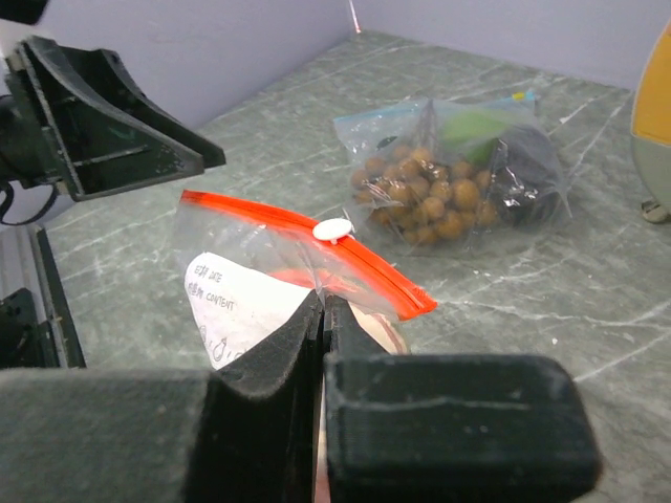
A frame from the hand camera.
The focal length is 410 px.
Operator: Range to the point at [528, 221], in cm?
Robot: 39 cm.
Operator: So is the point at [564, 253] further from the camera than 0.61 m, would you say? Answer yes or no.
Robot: No.
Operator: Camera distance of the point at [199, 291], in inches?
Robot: 8 in.
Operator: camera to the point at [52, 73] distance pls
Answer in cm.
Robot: 24 cm.
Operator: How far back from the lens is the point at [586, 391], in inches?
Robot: 12 in.
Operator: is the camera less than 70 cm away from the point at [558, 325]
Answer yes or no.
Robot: Yes.
